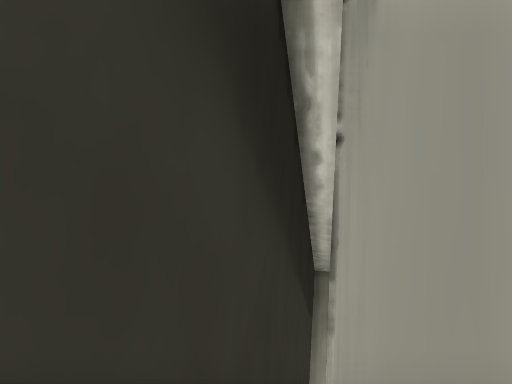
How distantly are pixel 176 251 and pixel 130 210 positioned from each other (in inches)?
2.51

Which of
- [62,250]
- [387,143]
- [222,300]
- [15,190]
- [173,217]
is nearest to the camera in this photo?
[387,143]

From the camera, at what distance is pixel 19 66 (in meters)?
0.12

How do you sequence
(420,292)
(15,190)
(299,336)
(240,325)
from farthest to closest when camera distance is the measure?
(299,336), (240,325), (15,190), (420,292)

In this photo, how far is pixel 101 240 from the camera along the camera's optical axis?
0.522ft

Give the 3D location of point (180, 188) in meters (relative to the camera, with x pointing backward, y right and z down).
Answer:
(-0.241, -0.047, -0.002)

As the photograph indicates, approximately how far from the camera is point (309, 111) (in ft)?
3.03

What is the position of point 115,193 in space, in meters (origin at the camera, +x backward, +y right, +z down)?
(-0.168, -0.061, 0.001)

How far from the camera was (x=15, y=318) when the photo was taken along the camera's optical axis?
0.12 m

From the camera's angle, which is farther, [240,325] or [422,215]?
[240,325]

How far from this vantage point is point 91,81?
14.9cm

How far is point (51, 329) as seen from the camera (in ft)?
0.43

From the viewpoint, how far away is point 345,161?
25.0 cm

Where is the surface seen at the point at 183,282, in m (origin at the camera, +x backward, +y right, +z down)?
(-0.251, -0.047, 0.058)

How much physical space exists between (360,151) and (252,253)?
14.47 inches

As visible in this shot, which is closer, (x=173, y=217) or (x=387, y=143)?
(x=387, y=143)

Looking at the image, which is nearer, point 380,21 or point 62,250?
point 380,21

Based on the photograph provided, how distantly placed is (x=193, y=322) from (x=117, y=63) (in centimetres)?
18.2

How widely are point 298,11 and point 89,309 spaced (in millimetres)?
629

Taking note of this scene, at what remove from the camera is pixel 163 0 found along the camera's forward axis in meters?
0.21

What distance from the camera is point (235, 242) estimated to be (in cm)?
38.6

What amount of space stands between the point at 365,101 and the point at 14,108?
0.331 feet

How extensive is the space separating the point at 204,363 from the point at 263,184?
0.28 meters
